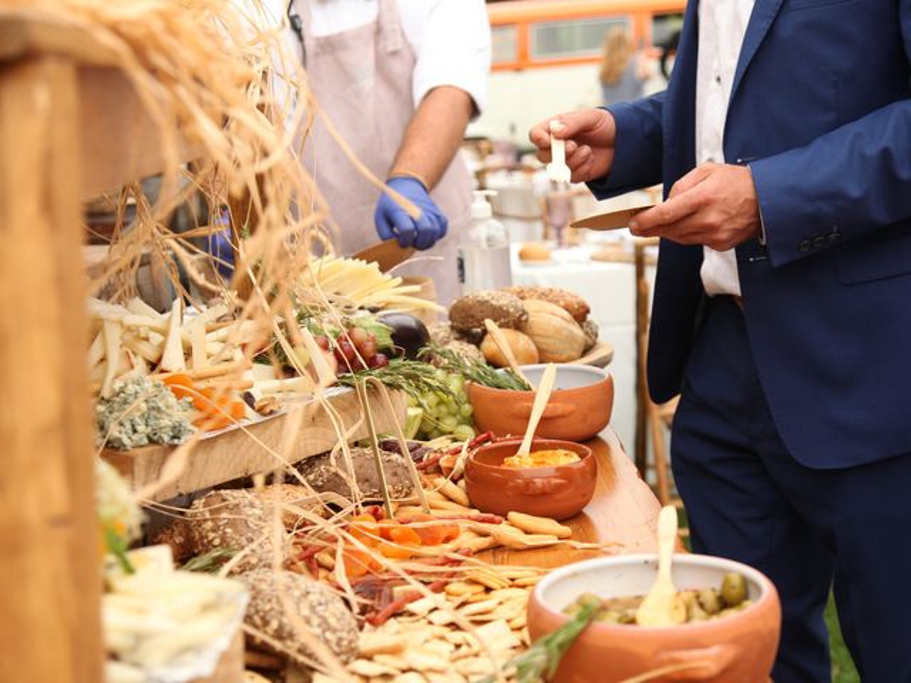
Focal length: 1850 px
(1) Depth to the seeded bread roll at (363,474), please. Give it in meters. Digits only.
Solution: 2.33
(2) How wide is the loaf of bread at (235,521), for grasping purposes in meters? Digits only.
Solution: 0.09
(3) With the gripper opened to 0.06 m, will the bread roll at (298,612) fit between the fingers?
Solution: no
(4) Estimate the physical length of the seeded bread roll at (363,474) from the picture. Give it in meters. Digits only.
Solution: 0.14
(5) Tell me how long the terracotta bowl at (561,410) is, end to end. Give it in meters. Digits only.
Solution: 0.20
(6) At what distance from the camera does the wooden crate at (256,444) appear in meters? Digits only.
Solution: 2.17
(7) please estimate depth for the wooden serving spoon at (664,584)
Give it in meters. Digits only.
Solution: 1.82
